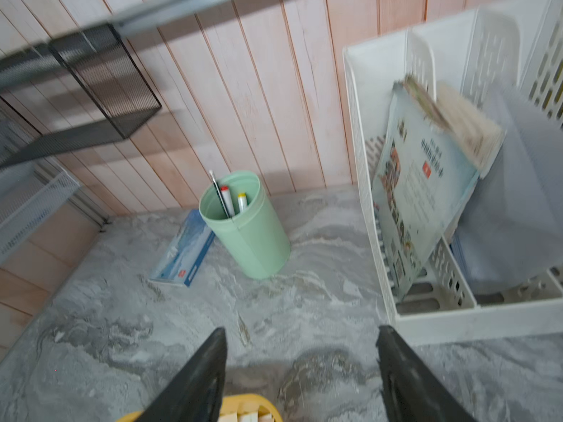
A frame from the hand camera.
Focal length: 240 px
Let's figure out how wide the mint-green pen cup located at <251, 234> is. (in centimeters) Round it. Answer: My estimate is 10 cm.
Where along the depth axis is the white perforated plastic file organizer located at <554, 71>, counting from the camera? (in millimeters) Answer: It's roughly 291 mm from the lens.
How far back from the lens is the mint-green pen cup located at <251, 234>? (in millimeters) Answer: Approximately 376 mm.
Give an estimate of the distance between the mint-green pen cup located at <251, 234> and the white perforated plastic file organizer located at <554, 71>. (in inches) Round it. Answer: Somewhere around 17 in.
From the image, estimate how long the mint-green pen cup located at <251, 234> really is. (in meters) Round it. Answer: It measures roughly 0.19 m.
